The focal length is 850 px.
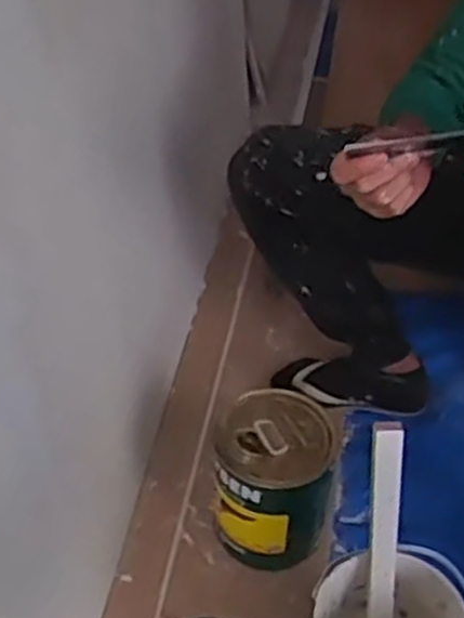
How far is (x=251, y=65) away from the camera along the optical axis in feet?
6.58

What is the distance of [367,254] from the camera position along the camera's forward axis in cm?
121.8

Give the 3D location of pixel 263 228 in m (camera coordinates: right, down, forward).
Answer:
(0.046, -0.116, 1.244)

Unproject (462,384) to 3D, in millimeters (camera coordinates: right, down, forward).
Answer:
(396, 131, 1447)

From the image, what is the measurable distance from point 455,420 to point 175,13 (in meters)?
0.85

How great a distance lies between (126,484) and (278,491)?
195 millimetres

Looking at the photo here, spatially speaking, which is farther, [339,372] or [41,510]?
[339,372]

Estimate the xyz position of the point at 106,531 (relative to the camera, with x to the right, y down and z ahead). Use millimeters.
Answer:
(-152, 271, 1020)

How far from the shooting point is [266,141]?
1162mm

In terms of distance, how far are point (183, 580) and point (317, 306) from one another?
0.45 meters

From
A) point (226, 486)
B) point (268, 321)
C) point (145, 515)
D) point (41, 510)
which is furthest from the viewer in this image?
point (268, 321)

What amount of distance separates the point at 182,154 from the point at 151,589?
84.2 centimetres

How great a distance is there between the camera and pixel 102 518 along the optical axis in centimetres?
101.5

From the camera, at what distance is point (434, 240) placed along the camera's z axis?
3.731ft

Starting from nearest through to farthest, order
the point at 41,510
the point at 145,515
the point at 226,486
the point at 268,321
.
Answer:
the point at 41,510, the point at 226,486, the point at 145,515, the point at 268,321

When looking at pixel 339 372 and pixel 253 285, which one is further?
pixel 253 285

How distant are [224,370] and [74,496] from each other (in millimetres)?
556

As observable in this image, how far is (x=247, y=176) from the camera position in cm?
117.8

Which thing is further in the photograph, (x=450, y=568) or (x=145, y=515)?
(x=145, y=515)

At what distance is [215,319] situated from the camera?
61.21 inches

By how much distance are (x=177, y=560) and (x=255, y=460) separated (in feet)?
0.78

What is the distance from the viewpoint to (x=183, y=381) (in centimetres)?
144.3

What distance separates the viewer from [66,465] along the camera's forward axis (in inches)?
37.24
